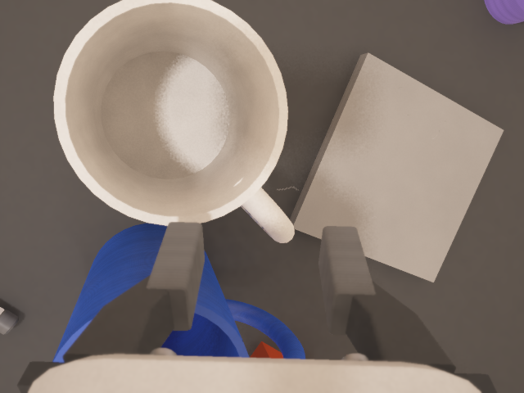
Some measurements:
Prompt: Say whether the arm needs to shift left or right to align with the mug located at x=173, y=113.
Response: left

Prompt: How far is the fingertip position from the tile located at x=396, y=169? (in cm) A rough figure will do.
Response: 15 cm

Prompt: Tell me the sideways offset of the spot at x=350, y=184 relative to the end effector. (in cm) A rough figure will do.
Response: right: 5 cm

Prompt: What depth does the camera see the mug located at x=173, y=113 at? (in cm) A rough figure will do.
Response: 21 cm

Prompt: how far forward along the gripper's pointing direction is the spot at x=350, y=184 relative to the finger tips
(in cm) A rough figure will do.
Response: 11 cm

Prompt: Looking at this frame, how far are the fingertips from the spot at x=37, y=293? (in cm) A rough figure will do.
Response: 15 cm

